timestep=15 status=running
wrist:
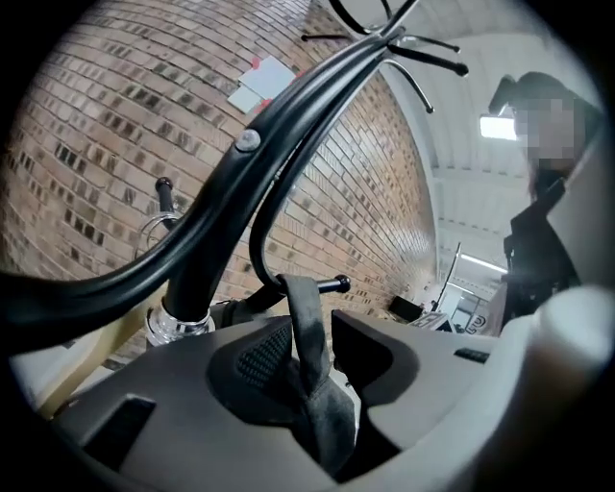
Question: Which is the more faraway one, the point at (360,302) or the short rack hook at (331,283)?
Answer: the point at (360,302)

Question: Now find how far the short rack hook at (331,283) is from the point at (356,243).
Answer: roughly 81.2 cm

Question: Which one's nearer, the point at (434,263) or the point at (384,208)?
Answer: the point at (384,208)

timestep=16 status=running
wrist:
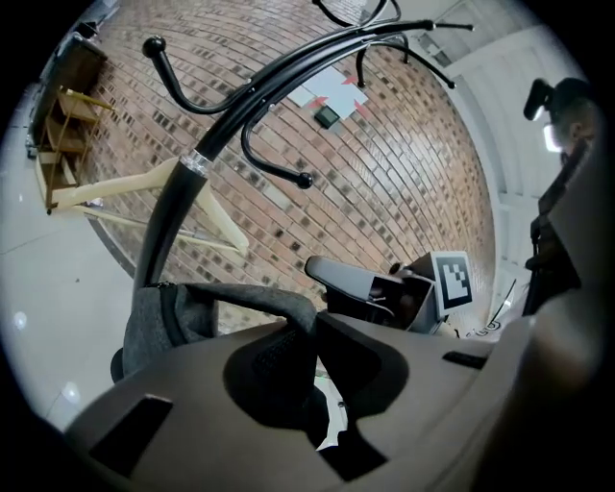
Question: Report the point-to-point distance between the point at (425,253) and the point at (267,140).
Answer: roughly 112.7 cm

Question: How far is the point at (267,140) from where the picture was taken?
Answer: roughly 52.5 cm

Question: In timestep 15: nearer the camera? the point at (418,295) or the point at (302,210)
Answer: the point at (302,210)

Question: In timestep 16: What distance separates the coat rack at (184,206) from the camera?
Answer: roughly 15.8 cm

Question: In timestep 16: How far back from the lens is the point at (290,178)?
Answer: roughly 17.3 cm

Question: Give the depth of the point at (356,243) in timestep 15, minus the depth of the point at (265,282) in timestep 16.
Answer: 18.4 cm

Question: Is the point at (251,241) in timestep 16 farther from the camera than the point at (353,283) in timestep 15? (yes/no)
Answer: no

